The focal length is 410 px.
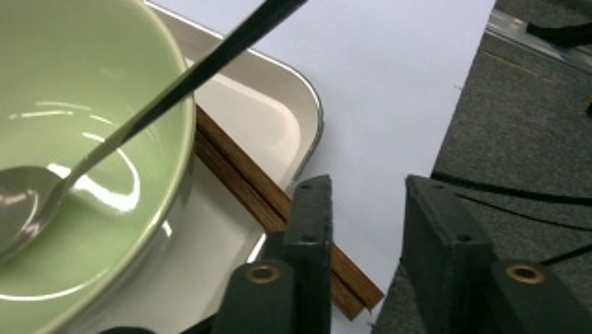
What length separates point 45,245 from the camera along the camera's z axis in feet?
0.484

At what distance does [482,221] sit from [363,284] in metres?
0.783

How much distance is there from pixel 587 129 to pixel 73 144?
109.8 centimetres

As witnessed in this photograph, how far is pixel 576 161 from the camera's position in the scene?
2.901 feet

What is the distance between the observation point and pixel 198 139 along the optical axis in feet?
0.539

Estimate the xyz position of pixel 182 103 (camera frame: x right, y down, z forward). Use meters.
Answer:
(-0.030, -0.017, 0.113)

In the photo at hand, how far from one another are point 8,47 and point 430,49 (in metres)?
0.179

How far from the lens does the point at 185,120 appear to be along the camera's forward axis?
0.356 ft

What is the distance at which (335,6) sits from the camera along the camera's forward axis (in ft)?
0.715

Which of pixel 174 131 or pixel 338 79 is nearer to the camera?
pixel 174 131

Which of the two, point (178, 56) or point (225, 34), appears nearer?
point (178, 56)

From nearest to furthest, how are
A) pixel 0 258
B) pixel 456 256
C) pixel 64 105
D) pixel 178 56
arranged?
pixel 456 256 < pixel 178 56 < pixel 0 258 < pixel 64 105

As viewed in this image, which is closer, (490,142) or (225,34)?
(225,34)

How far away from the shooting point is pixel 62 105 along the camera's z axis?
0.529ft

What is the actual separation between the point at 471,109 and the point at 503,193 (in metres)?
0.217

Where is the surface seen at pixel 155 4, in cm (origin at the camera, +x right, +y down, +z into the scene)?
(-6.3, -7.3, 19.3)

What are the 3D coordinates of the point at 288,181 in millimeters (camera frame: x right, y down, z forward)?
(-2, 6, 157)

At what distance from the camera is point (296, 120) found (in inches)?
7.27

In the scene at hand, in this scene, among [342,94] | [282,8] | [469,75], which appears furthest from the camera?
[469,75]

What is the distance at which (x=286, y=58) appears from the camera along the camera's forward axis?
20.2cm

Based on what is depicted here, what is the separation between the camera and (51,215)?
0.138m

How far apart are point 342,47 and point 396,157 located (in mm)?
65

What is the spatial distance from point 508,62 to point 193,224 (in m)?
1.059
